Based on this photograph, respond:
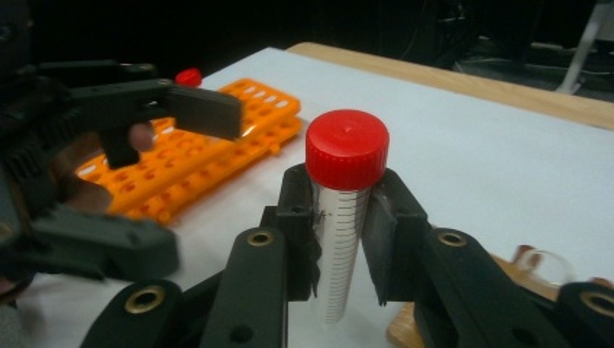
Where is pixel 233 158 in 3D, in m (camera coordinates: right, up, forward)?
(-0.078, 0.016, 0.340)

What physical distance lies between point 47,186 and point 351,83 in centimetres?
41.7

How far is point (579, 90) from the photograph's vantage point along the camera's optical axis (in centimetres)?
142.0

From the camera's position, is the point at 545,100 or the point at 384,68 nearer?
the point at 545,100

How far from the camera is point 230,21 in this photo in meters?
1.239

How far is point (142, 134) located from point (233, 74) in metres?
0.437

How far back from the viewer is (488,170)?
301 mm

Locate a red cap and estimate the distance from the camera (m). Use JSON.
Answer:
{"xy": [346, 148], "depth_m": 0.064}

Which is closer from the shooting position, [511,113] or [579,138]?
[579,138]

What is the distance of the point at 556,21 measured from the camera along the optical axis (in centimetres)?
166.6

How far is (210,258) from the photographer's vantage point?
0.272 meters

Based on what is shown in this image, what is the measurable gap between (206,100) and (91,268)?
3.82 inches

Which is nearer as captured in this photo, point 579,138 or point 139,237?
point 139,237

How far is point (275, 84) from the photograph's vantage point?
1.689ft

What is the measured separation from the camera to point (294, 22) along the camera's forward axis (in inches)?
59.75

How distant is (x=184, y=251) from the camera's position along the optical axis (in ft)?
0.923

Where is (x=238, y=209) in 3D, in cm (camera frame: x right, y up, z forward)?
(-6.7, -3.6, 31.2)

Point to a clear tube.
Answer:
(341, 245)

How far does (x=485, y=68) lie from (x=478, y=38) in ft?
1.111
